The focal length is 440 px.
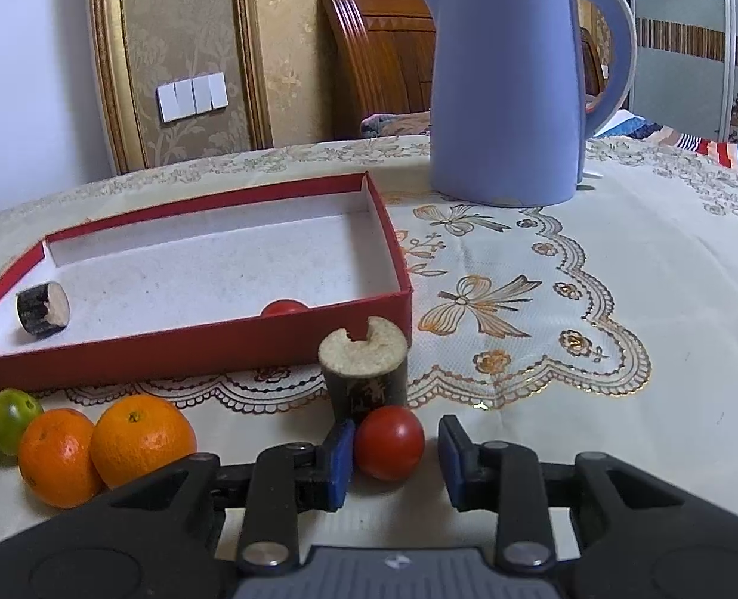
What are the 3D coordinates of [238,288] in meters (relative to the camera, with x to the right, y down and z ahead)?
(-0.084, -0.007, 0.279)

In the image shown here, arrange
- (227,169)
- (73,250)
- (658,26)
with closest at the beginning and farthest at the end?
(73,250), (227,169), (658,26)

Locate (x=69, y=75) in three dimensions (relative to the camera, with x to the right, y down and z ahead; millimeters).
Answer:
(-716, -535, 774)

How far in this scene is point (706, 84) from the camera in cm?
227.3

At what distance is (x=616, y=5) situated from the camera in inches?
11.61

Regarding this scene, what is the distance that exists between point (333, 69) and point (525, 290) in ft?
3.885

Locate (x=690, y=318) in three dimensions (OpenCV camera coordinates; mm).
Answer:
(189, 10, 213)

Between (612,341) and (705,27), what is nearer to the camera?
(612,341)

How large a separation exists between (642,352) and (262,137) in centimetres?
109.6

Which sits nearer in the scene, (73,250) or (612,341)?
(612,341)

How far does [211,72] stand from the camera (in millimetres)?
941

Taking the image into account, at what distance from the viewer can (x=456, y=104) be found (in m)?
0.362

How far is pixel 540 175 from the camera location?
36.1cm

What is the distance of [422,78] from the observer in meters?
1.287

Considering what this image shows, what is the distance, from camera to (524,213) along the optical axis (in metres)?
0.357

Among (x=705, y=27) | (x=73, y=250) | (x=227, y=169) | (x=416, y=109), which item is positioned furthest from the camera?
(x=705, y=27)

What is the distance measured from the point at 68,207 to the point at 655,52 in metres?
3.705

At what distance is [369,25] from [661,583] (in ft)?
4.531

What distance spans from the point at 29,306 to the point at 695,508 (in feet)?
1.127

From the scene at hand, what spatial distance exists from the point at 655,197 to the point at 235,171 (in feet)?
1.639

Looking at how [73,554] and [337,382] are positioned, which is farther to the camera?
[337,382]

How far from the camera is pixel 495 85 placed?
33.2cm

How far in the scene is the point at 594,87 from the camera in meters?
2.037
